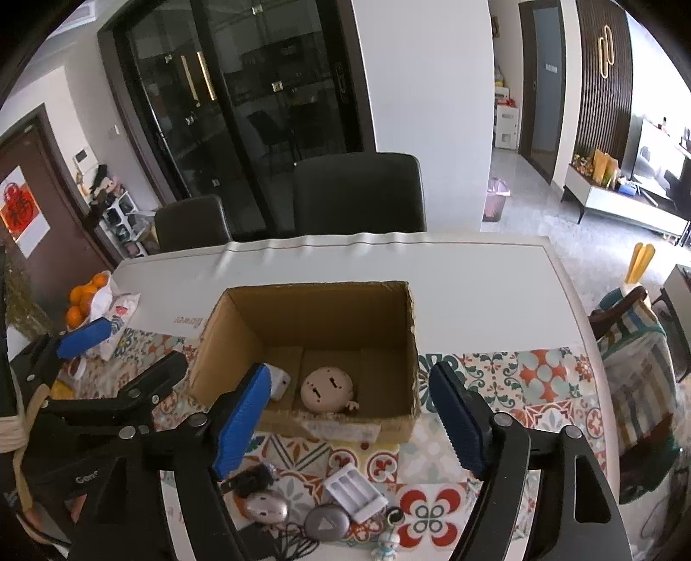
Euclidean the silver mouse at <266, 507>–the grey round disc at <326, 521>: 8 cm
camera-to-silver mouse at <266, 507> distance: 25 cm
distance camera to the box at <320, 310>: 33 cm
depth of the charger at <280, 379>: 35 cm
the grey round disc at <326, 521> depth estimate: 23 cm
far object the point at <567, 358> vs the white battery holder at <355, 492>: the point at <567, 358>
